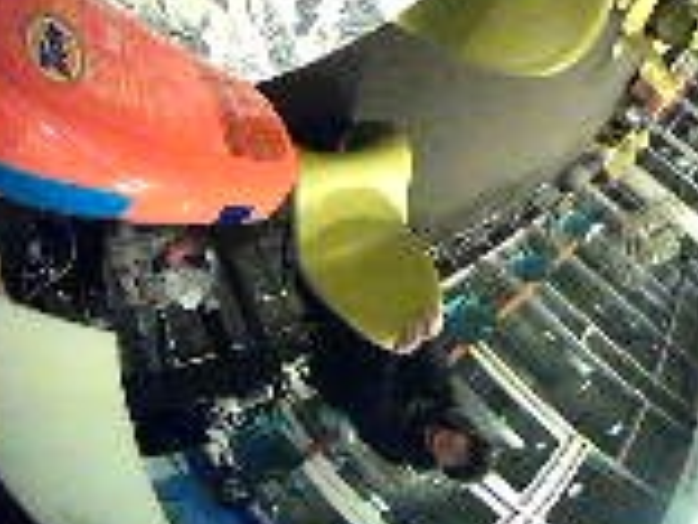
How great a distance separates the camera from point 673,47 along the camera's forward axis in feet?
5.49

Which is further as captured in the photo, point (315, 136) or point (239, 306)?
point (315, 136)

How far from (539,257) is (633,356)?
6.590 feet

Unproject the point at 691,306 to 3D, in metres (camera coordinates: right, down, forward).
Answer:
(4.290, 1.182, 3.288)

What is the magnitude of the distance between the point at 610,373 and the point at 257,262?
4.48 meters

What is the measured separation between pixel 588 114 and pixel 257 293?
4.01 m

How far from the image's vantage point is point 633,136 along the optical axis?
383.6 cm

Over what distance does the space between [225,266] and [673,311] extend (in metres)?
5.13

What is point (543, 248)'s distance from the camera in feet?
14.25

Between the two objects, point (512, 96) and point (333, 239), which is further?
point (512, 96)

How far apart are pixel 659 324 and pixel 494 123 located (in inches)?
153.30

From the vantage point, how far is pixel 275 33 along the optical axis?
1.077 feet

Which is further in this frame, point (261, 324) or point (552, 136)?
point (552, 136)

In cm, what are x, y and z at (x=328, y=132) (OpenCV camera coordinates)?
(-11.9, -59.8, 159.7)

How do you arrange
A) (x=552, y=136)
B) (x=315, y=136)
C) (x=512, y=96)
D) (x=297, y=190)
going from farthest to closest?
(x=552, y=136) > (x=512, y=96) > (x=315, y=136) > (x=297, y=190)

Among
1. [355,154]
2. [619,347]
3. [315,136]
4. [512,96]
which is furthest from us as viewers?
[619,347]

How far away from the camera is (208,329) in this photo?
163.8 cm

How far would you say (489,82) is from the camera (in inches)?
71.43

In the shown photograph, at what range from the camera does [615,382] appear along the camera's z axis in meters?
3.83

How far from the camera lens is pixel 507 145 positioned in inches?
105.11

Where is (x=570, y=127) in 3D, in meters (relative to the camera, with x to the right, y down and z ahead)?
(2.550, -1.410, 3.164)

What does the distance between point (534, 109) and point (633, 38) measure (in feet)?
4.28

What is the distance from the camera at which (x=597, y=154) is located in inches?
166.53
